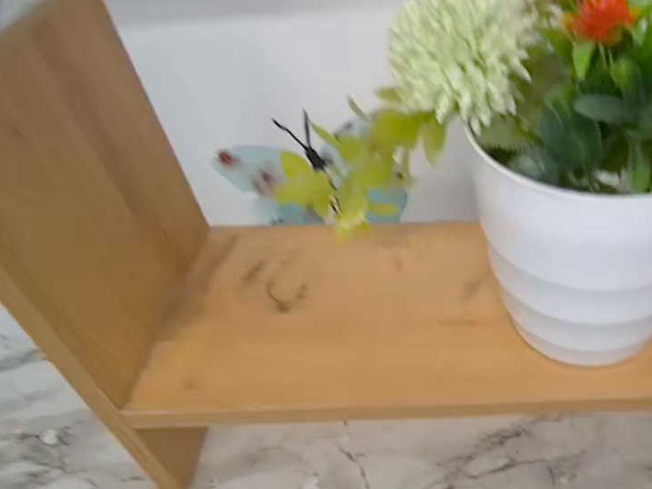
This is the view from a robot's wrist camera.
Could you work out the distance between point column 531, row 286 and point column 35, row 103?
(A) 15.8 cm
(B) 10.6 cm
(C) 23.6 cm
Answer:
(C) 23.6 cm
Need the farther of point column 219, row 38 and point column 531, row 286 from the camera.
(A) point column 531, row 286
(B) point column 219, row 38
Answer:
(B) point column 219, row 38
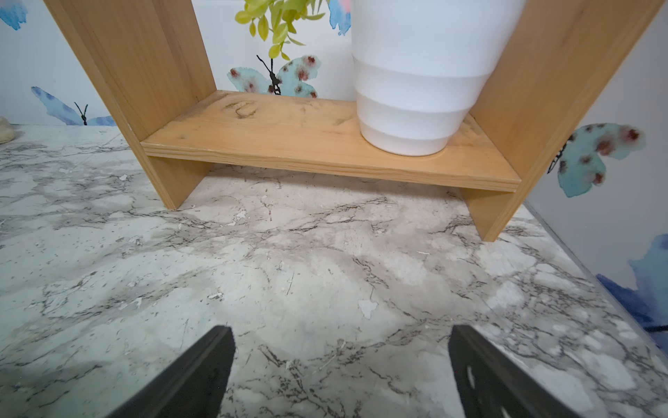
Could you work out the distance between point column 83, row 393 and point column 376, row 394?
(A) 10.6 cm
(B) 18.6 cm
(C) 6.0 cm
Answer:
(B) 18.6 cm
Need the farther of point column 109, row 159 and point column 477, row 359 from the camera.
(A) point column 109, row 159
(B) point column 477, row 359
Answer:
(A) point column 109, row 159
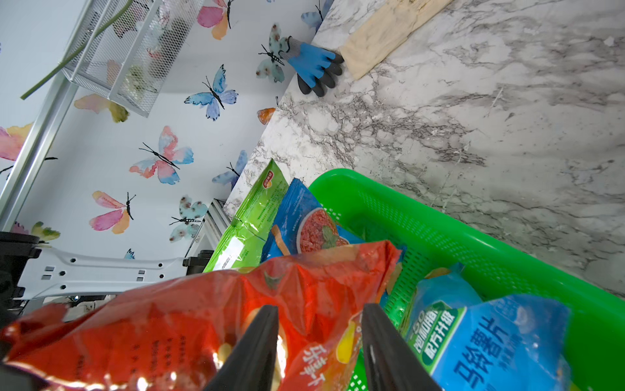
Could you work out the distance between point column 121, row 334 and point column 172, row 90?
(A) 61.6 cm
(B) 43.4 cm
Answer:
(A) 61.6 cm
Need the farther of point column 172, row 90 and point column 570, row 256 from the camera.
(A) point column 570, row 256
(B) point column 172, row 90
Answer:
(B) point column 172, row 90
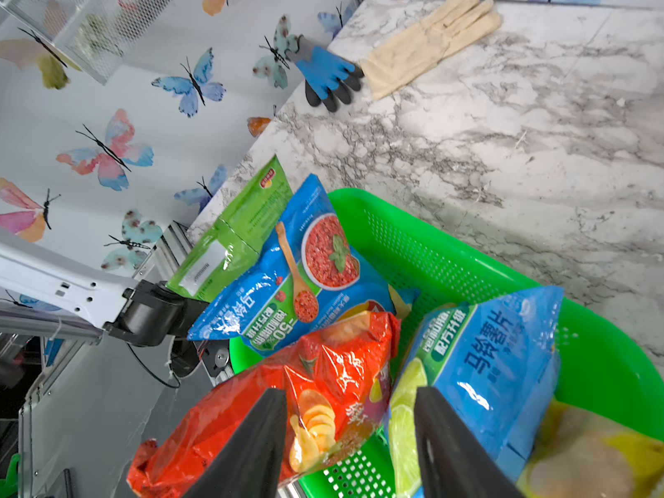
Could you work out the distance between point column 573, row 45 and point column 176, row 438?
(A) 62.7 cm
(B) 103.4 cm
(C) 281.2 cm
(D) 170.6 cm
Answer:
(A) 62.7 cm
Need the farther of point column 573, row 45 and point column 176, row 438 from the camera.
(A) point column 573, row 45
(B) point column 176, row 438
Answer:
(A) point column 573, row 45
